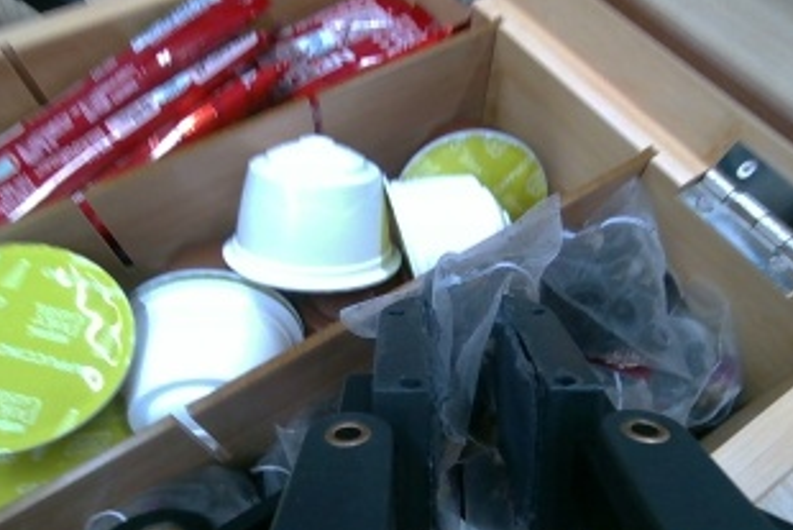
If the arm picks up the hinge at pixel x=789, y=236 and sets it down on the cup at pixel x=310, y=241, is its sideways motion in the image leftward?
Yes
Excluding the object nearer the left edge of the view, which one remains, the hinge at pixel x=789, y=236 or the cup at pixel x=310, y=241?
The hinge
